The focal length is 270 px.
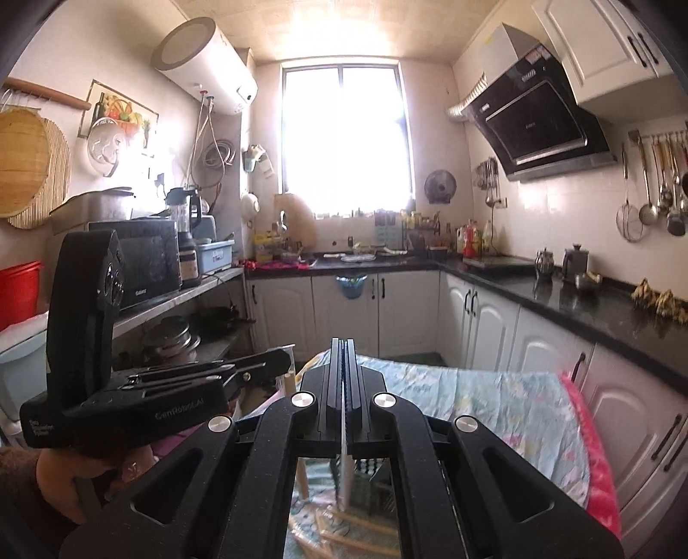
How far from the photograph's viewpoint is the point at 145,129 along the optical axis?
0.944m

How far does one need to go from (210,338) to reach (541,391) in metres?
1.497

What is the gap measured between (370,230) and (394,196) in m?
0.366

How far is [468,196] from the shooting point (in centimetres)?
201.3

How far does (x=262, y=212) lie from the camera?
80.17 inches

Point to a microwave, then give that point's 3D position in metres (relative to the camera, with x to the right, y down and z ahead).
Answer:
[146,267], at (-0.619, -0.049, 0.672)

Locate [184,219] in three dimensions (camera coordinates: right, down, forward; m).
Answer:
(-0.686, -0.274, 0.986)

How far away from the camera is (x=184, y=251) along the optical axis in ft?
3.188

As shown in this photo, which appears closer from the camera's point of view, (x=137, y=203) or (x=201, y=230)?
(x=137, y=203)

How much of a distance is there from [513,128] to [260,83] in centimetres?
214.3

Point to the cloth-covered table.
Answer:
(495, 396)

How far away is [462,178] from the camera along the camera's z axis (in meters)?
1.997

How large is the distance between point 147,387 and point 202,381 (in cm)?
3.1

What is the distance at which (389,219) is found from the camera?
2086 mm

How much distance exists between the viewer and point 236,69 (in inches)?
46.20

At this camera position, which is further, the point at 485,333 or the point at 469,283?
the point at 469,283

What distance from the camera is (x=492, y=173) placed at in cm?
165.2

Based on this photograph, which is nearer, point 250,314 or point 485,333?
point 485,333

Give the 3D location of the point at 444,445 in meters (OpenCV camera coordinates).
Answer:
(0.029, 0.046, 0.060)
